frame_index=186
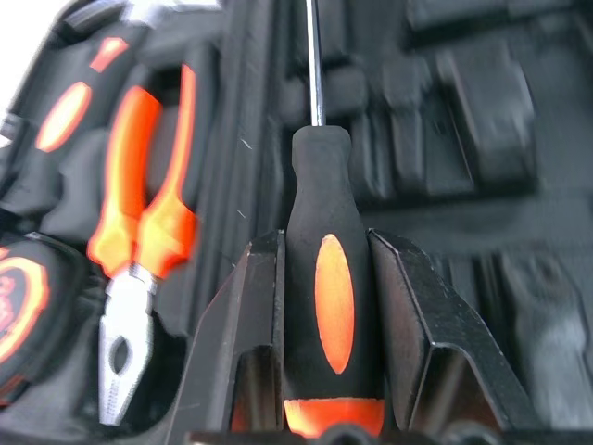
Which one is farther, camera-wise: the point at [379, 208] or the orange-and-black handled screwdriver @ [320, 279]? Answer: The point at [379, 208].
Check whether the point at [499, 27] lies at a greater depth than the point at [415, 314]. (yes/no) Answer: Yes.
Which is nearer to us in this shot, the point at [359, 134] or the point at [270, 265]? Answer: The point at [270, 265].
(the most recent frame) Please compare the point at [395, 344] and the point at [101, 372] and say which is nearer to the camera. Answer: The point at [395, 344].
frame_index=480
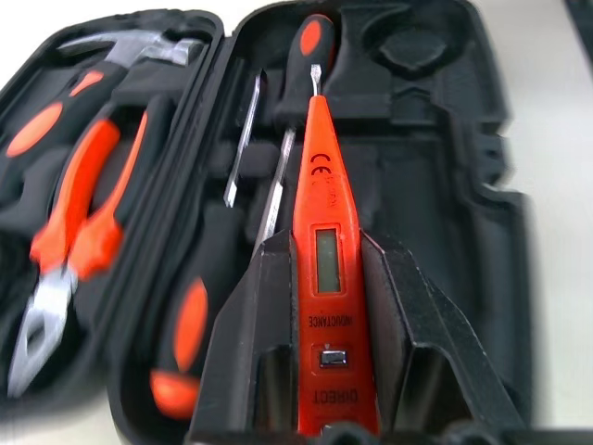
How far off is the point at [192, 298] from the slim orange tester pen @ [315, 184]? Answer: Approximately 7.3 cm.
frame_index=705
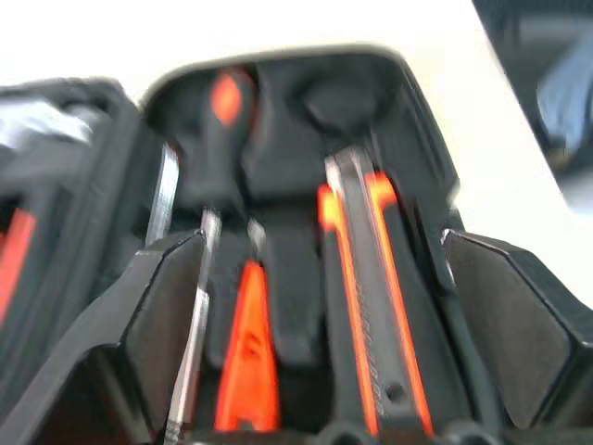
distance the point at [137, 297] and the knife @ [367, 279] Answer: Approximately 8.0 cm.
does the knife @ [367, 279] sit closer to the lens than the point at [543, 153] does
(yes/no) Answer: Yes.
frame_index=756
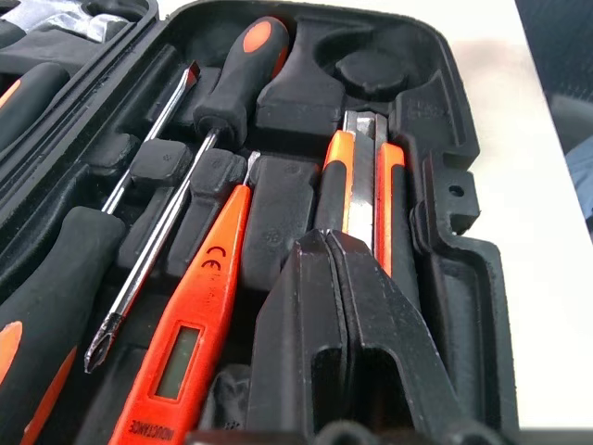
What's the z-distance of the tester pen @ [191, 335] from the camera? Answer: Approximately 9.1 cm.
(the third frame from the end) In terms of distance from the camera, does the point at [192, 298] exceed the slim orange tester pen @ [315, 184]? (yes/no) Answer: Yes.
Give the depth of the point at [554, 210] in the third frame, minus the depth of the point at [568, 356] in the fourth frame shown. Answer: 4.6 cm.
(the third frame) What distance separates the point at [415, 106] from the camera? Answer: Approximately 16.2 cm.
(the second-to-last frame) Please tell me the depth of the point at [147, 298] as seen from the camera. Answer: Approximately 6.5 cm.
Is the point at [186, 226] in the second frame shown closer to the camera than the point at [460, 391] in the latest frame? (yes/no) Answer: No.
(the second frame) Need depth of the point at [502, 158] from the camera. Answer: Approximately 14.4 cm.
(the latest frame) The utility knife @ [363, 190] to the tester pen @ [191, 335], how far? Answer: Approximately 7.1 cm.
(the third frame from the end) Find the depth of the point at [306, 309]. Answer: Approximately 7.9 cm.
